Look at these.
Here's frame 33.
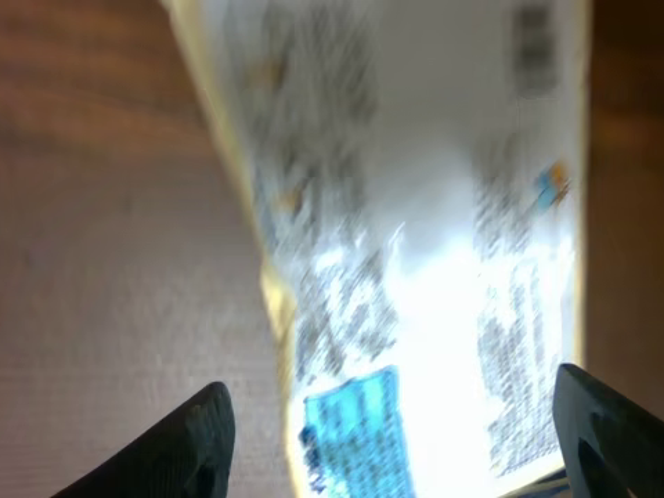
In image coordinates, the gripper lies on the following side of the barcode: left.
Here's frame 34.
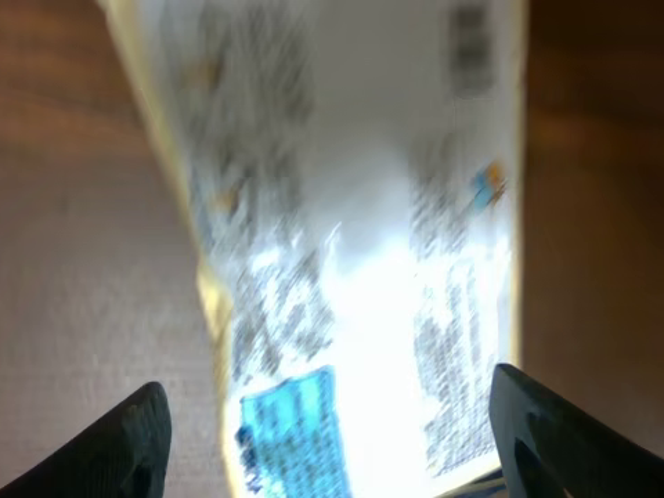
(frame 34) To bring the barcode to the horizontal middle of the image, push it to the left.
